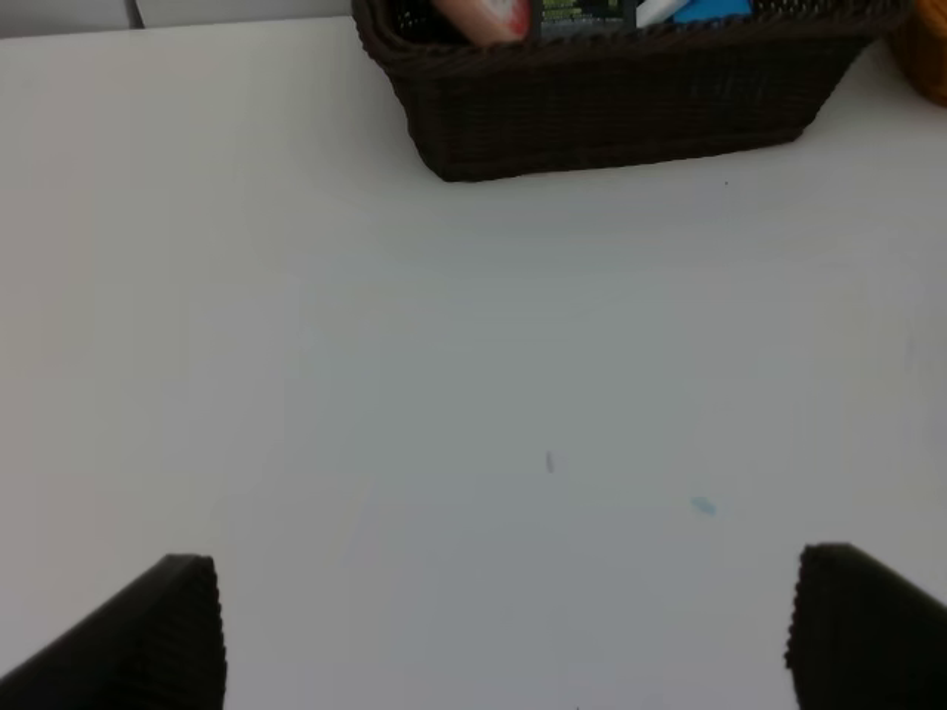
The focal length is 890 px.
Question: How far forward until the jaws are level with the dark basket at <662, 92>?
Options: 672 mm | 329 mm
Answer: 329 mm

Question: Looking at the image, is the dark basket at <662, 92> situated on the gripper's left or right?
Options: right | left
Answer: right

